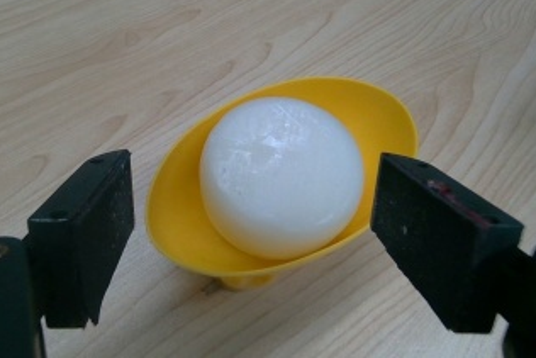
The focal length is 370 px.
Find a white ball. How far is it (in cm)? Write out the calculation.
Pixel: (280, 162)
Edge pixels: (201, 179), (362, 179)
Apparent span = 362 − 201 = 161 px
Actual span ≈ 6.2 cm
Distance = focal length × actual span / apparent span = 370 × 6.2 / 161 = 14.2 cm
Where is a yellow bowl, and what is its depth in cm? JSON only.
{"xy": [374, 114], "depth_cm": 17.7}
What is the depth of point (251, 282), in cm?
17.2
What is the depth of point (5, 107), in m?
0.225
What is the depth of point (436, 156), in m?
0.222
